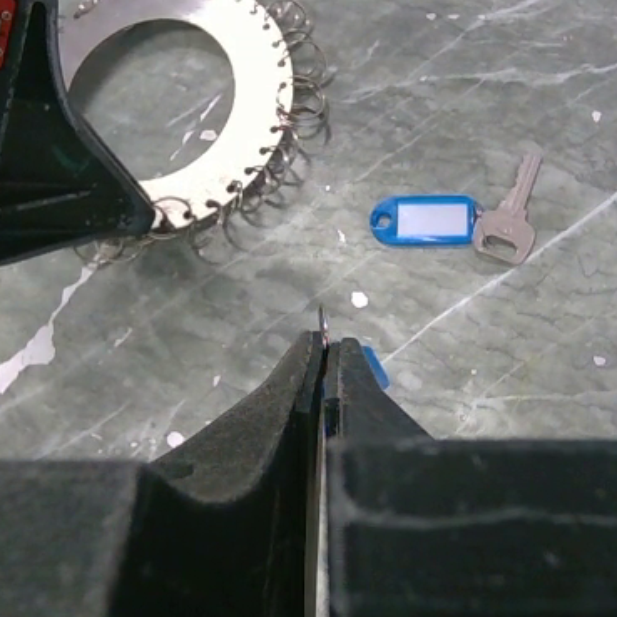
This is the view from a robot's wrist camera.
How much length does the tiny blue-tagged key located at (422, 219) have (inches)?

1.8 inches, roughly.

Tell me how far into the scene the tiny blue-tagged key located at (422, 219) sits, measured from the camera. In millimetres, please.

The tiny blue-tagged key located at (422, 219) sits about 281 millimetres away.

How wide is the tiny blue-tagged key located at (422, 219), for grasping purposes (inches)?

I'd say 0.9 inches.

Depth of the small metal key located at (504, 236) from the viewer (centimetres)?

The small metal key located at (504, 236) sits about 27.2 centimetres away.

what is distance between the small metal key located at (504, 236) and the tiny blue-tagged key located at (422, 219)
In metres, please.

Just about 0.035 metres.

